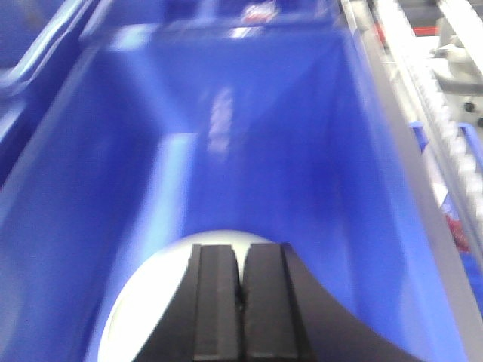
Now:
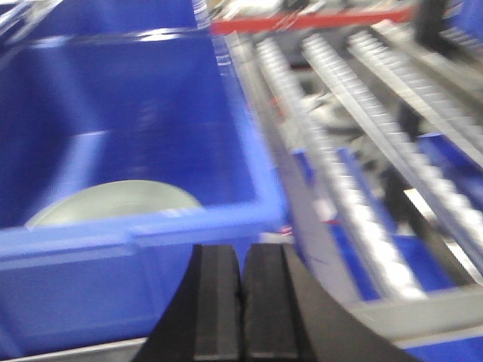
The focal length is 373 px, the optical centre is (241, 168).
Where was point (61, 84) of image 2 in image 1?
[145, 85]
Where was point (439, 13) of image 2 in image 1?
out of view
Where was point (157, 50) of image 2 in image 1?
[264, 47]
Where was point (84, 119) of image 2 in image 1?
[169, 123]
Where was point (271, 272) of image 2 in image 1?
on the gripper
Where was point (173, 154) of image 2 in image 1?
[274, 184]
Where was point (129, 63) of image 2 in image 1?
[226, 63]
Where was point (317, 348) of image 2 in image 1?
on the gripper
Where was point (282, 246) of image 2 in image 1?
on the gripper
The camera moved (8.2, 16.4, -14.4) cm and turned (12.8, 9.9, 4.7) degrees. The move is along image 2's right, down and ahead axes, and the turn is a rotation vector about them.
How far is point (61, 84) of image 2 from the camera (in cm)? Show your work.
Same point in image 1: (145, 85)
Lens distortion: small
With the camera's turn undone = (145, 85) rotated by (-12.8, -9.9, -4.7) degrees = (72, 178)
Parallax in y = 178 - 84 = 94 px
Pixels from centre = 178 - 168 = 10 px
Depth = (focal length * move down - pixels from centre * move ahead) / parallax = (373 * 16.4 - 10 * (-14.4)) / 94 = (6117.2 - (-144)) / 94 = 6261.2 / 94 = 66.6 cm
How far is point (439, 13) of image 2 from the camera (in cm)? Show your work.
Same point in image 1: out of view, so can't triangulate
Depth by eye ≈ 87.0 cm
